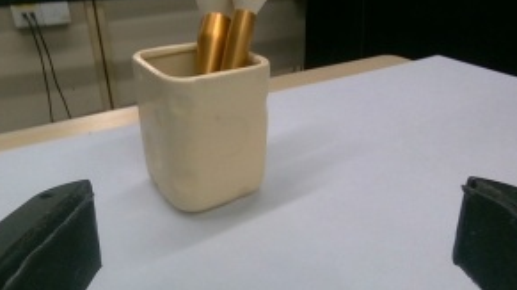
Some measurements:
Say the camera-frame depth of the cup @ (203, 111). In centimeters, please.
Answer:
The cup @ (203, 111) sits about 25.0 cm away.
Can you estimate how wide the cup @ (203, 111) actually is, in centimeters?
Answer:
I'd put it at 9.4 cm.
